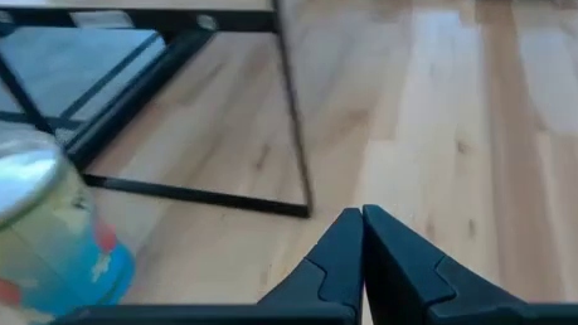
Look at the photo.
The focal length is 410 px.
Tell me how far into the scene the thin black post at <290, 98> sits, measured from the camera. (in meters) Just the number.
0.22
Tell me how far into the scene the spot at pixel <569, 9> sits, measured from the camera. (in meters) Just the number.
0.44
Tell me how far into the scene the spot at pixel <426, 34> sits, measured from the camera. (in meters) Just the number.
0.44
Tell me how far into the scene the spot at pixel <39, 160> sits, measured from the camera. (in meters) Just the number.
0.21
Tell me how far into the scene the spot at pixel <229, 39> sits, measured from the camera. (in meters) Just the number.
0.50
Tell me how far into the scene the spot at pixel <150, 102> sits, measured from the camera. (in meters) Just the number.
0.42
